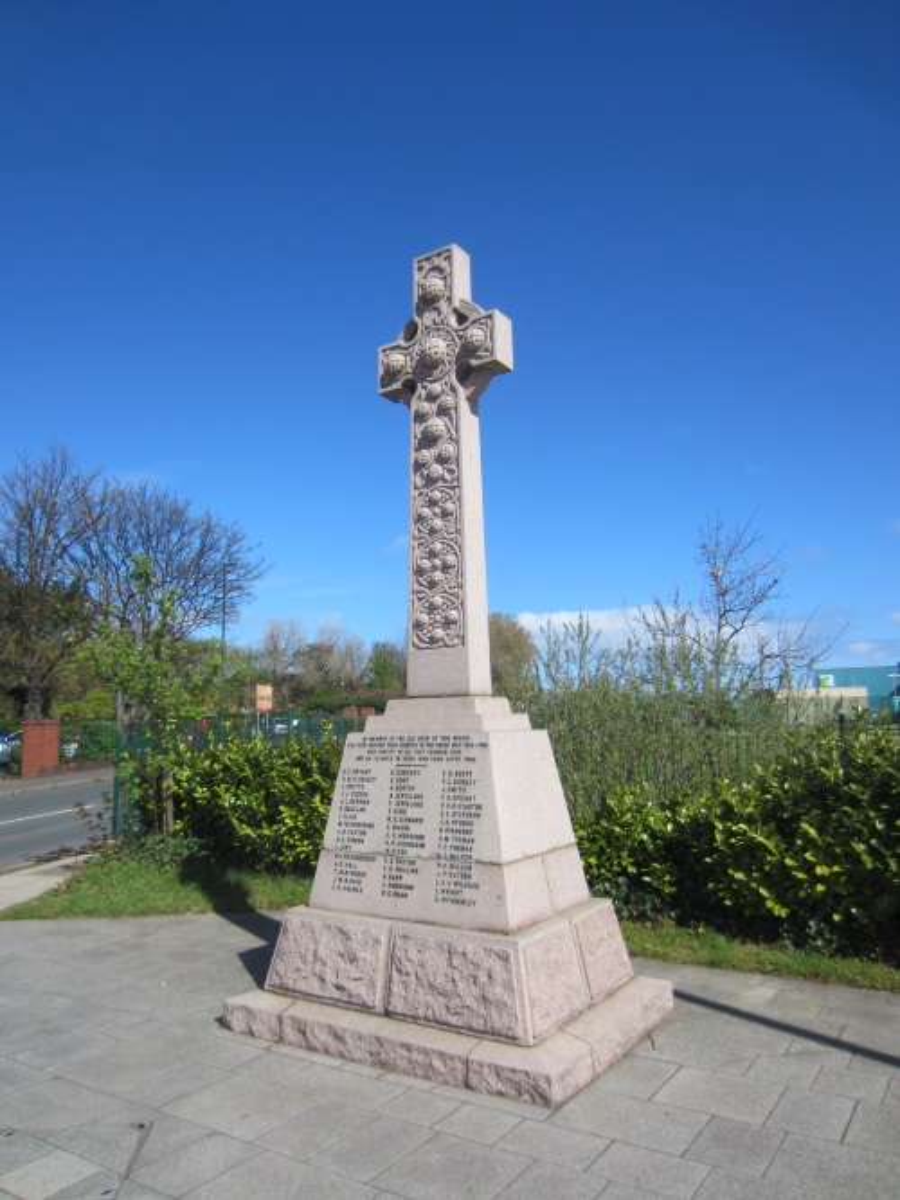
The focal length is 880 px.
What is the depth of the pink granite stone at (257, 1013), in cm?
493.4
